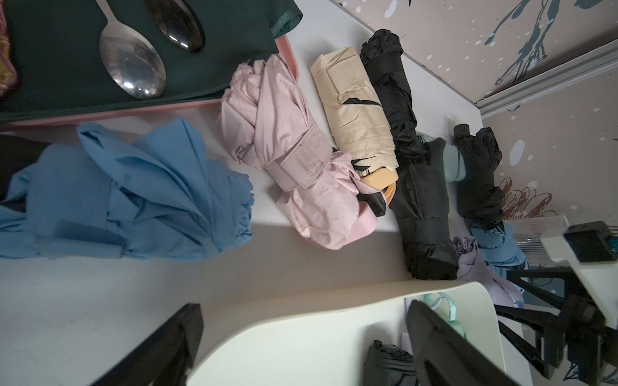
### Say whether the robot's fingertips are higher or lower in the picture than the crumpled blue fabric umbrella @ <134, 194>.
Lower.

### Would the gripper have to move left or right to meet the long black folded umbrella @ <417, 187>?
Right.

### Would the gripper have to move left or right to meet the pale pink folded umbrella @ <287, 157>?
Left.

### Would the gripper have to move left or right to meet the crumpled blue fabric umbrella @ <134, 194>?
Left.

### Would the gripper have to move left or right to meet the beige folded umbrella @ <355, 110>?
Right.

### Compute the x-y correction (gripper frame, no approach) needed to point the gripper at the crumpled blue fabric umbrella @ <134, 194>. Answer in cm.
Left by 9.3 cm, then up by 3.2 cm.

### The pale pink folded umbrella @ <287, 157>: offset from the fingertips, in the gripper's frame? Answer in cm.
Left by 1.5 cm, then up by 2.9 cm, then forward by 10.8 cm.

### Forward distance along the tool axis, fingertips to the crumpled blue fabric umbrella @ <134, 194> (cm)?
4.2 cm.

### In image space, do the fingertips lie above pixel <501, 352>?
Yes.

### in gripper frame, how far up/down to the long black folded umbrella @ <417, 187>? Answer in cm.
Down by 3.9 cm.

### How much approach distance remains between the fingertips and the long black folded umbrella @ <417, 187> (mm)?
194 mm.

